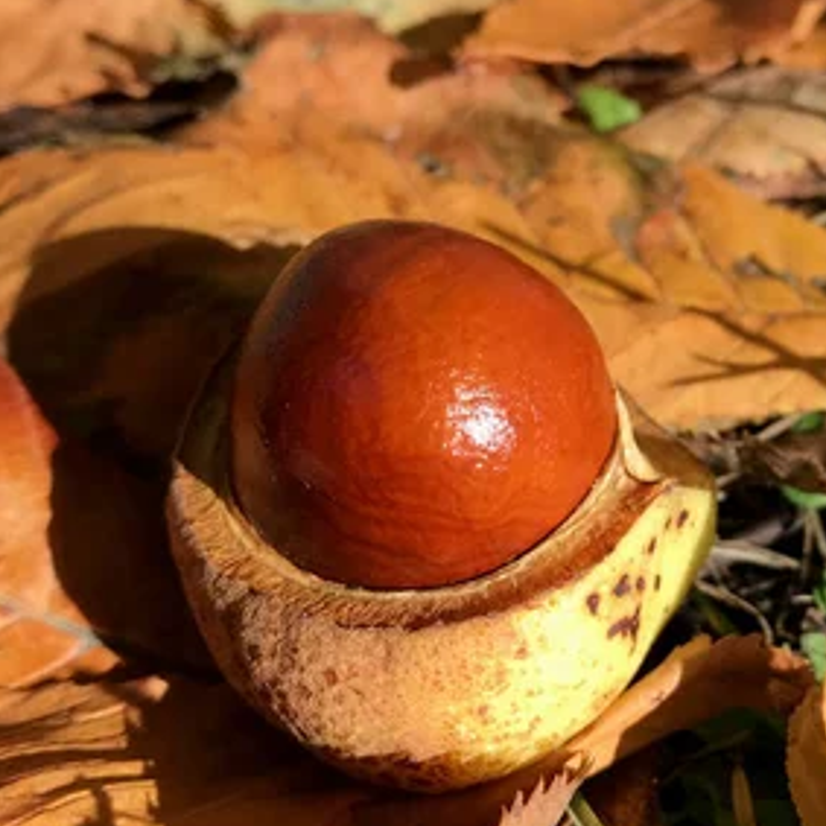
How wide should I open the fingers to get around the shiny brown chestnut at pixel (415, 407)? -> 0.031 m
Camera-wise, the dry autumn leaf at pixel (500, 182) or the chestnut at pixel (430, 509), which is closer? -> the chestnut
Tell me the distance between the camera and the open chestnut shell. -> 0.191 m
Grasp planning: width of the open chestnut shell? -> 0.040 m
